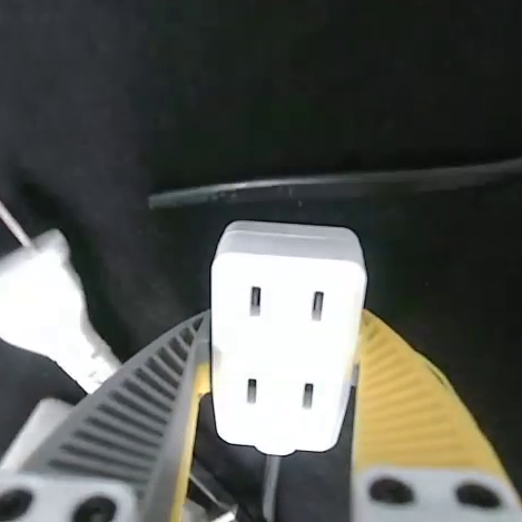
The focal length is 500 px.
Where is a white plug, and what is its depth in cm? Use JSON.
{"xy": [28, 296], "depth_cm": 10.4}
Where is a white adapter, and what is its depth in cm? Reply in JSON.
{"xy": [287, 282], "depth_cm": 8.7}
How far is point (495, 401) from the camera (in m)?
0.131
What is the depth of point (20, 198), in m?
0.101
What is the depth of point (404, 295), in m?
0.114
